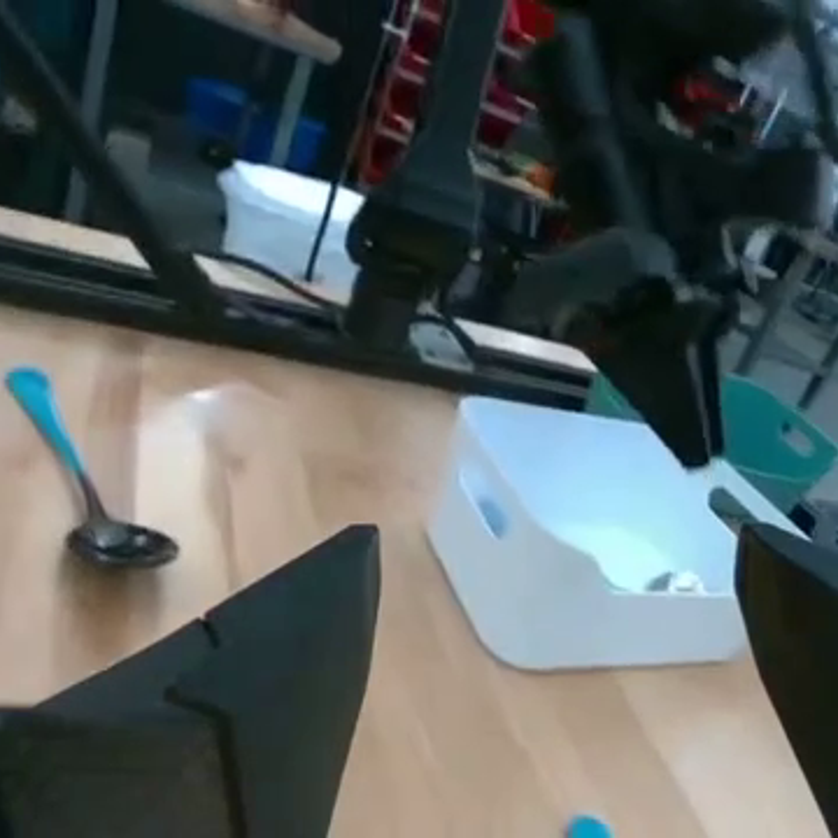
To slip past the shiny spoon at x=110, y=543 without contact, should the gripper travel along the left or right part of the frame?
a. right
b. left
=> a
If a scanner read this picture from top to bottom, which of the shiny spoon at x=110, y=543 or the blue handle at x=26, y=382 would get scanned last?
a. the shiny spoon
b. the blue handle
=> a
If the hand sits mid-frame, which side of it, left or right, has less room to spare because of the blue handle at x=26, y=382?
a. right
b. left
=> b
